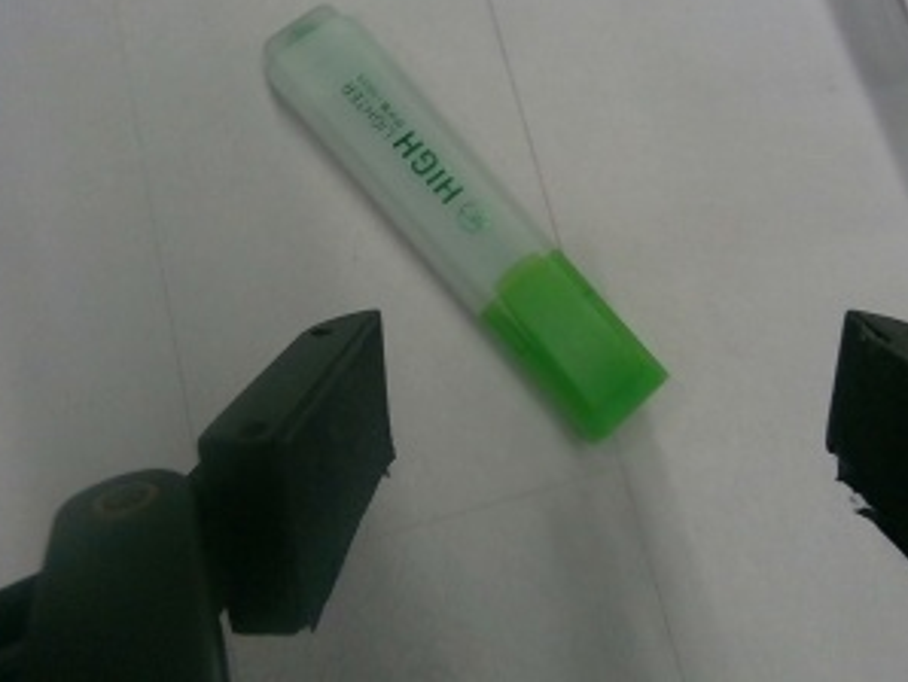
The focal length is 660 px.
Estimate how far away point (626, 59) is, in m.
0.179
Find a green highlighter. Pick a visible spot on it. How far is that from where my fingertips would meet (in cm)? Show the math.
Where the fingertips would meet: at (602, 354), depth ≈ 11.2 cm
Green highlighter: at (461, 217), depth ≈ 15.0 cm
Ahead = object depth - fingertip depth = 15.0 - 11.2 = 3.8 cm
Right of the fingertips ≈ -2.9 cm
Down from the fingertips ≈ -2.9 cm
Straight-line distance = √(ahead² + right² + down²) = √(3.8² + (-2.9)² + (-2.9)²) = 5.6 cm
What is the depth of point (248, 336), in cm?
15.3
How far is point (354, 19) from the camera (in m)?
0.171
